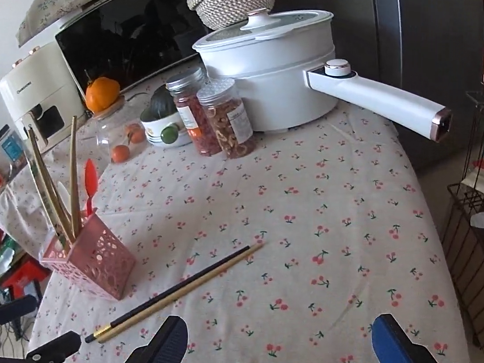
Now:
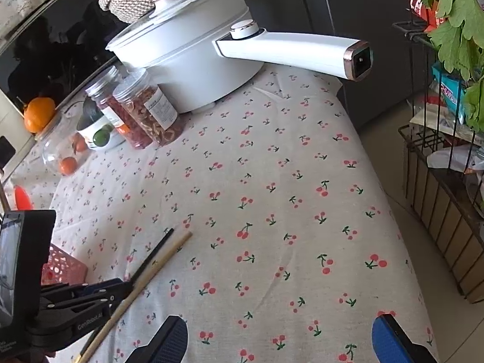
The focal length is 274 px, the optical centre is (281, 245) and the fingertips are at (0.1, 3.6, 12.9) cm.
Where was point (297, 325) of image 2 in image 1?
[366, 349]
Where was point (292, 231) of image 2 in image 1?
[366, 265]
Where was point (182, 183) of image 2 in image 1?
[254, 199]
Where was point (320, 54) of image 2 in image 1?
[411, 112]
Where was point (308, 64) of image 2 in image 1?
[396, 117]
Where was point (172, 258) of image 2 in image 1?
[240, 269]
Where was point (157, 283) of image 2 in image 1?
[222, 290]
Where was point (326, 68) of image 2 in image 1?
[412, 124]
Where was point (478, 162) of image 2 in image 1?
out of view
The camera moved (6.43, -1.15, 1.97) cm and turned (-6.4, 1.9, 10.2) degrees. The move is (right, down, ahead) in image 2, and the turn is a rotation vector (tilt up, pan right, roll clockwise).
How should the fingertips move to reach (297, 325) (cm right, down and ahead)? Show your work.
In image 1: (366, 349)
Lens distortion: too large to triangulate
Depth by eye ≈ 20.2 cm
Right of the camera ≈ 1.3 cm
Down from the camera ≈ 6.1 cm
Offset = (right, down, depth) - fingertips = (1.3, 6.1, 20.2) - (0.1, 3.6, 12.9) = (1.2, 2.5, 7.3) cm
Between the fingers? no
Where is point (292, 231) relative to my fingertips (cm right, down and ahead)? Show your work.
In image 1: (366, 265)
Lens distortion: small
Corrected for the turn = (366, 265) rotated by (6.4, -1.9, -10.2) degrees = (356, 220)
Disparity in x = 356 - 292 = 64 px
Pixels from centre = 356 - 281 = 75 px
Depth = (focal length · move right - pixels from centre · move ahead) / disparity = (274 · 6.43 - 75 · 1.97) / 64 = (1761.82 - 147.75) / 64 = 1614.07 / 64 = 25.2 cm
Right of the camera = (x - centre x) · depth / focal length = (292 - 281) · 25.2 / 274 = 1.0 cm
Down from the camera = (y - centre y) · depth / focal length = (231 - 245) · 25.2 / 274 = -1.3 cm
Offset = (right, down, depth) - fingertips = (1.0, -1.3, 25.2) - (0.1, 3.6, 12.9) = (0.9, -4.9, 12.3) cm
Between the fingers? no
